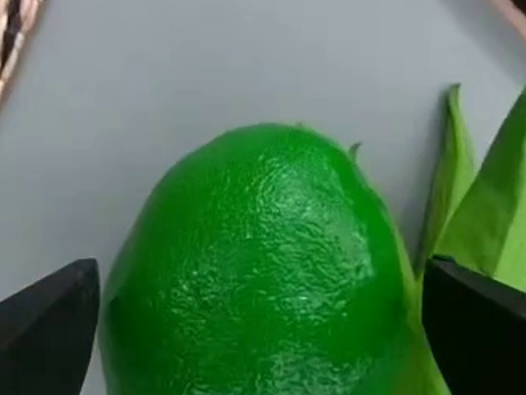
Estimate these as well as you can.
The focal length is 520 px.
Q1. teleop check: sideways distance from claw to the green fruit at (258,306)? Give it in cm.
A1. left: 0.4

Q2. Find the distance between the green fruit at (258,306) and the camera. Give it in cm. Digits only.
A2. 10.1

